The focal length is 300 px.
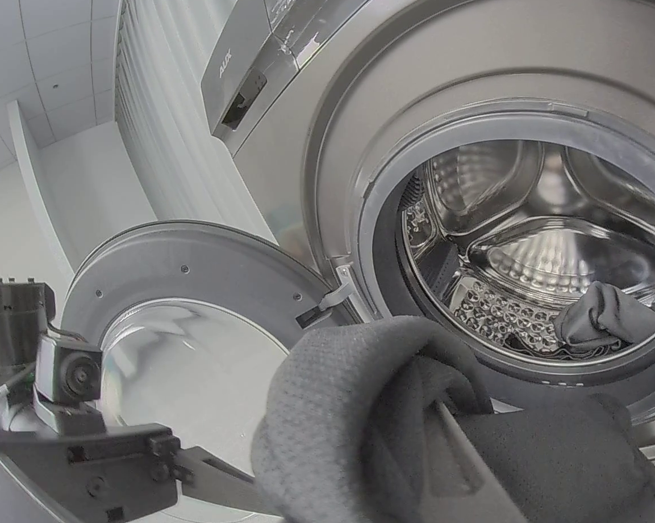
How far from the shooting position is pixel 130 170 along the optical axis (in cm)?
347.5

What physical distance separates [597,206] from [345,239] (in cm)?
37.8

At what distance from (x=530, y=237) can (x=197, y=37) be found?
1.637 meters

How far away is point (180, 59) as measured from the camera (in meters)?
1.409

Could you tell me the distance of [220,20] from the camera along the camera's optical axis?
1.000 m

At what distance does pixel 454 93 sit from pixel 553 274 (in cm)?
45.9

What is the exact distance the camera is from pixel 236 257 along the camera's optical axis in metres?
0.324

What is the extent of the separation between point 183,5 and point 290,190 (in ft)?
5.350

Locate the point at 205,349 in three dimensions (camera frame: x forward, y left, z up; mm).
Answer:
(350, 148, -106)

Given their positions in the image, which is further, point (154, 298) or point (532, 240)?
point (532, 240)

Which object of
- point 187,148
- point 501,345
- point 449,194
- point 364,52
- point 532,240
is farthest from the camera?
point 187,148

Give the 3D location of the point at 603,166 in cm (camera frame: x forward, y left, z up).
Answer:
(28.0, -37.5, 12.6)

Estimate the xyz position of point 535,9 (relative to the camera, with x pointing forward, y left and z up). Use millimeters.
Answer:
(90, -98, 127)

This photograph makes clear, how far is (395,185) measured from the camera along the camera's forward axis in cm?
22.0

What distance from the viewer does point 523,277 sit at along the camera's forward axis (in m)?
0.480

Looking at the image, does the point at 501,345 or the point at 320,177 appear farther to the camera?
the point at 501,345

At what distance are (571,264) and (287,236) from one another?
0.482 m

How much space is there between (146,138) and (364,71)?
319.7 centimetres

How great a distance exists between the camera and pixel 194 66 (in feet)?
4.340

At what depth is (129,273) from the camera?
0.328m

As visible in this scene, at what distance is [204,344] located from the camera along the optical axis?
34.9 centimetres

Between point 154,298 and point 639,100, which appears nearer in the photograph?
point 639,100

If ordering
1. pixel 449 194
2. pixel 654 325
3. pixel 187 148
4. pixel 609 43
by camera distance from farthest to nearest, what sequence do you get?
pixel 187 148, pixel 449 194, pixel 654 325, pixel 609 43
